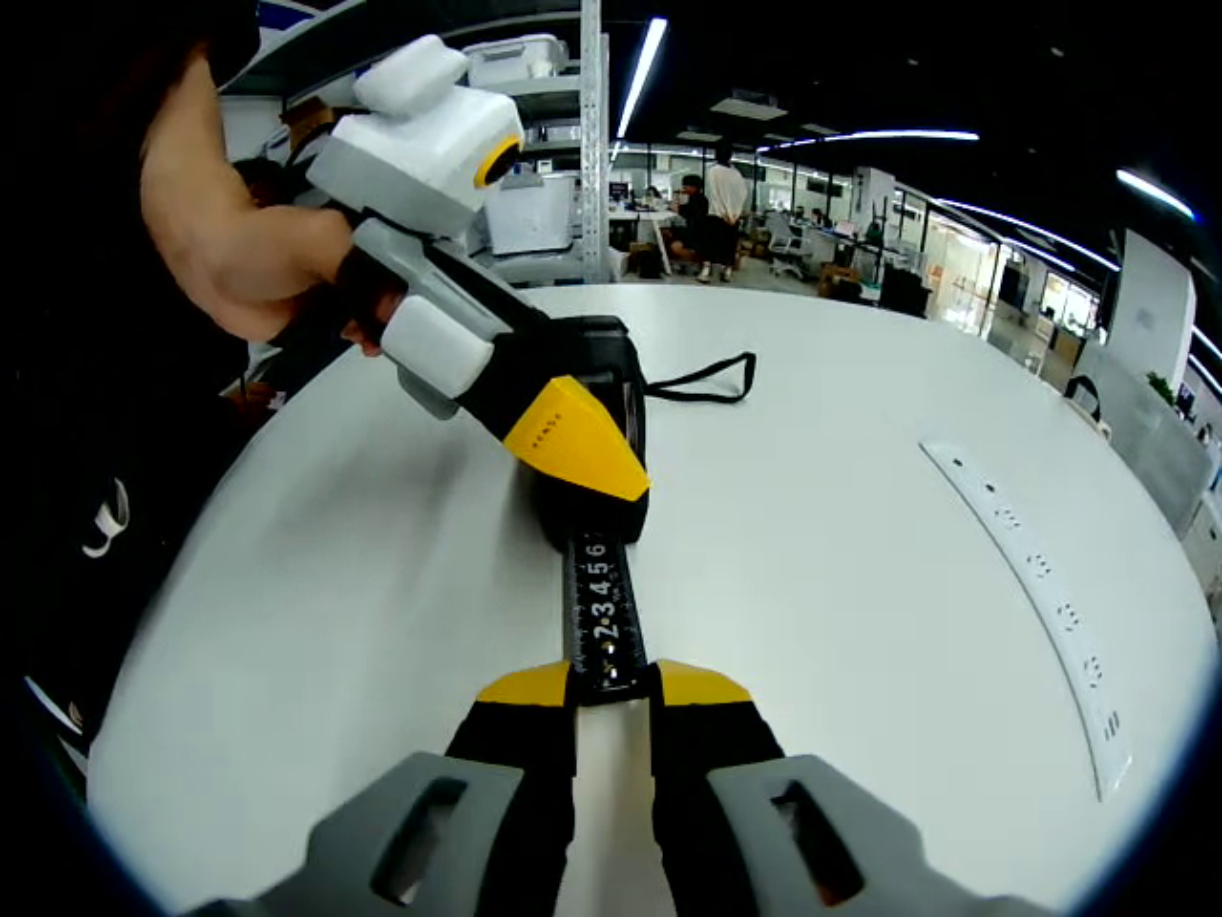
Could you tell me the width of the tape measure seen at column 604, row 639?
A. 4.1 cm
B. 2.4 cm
B
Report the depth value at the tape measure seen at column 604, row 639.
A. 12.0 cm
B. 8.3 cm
A
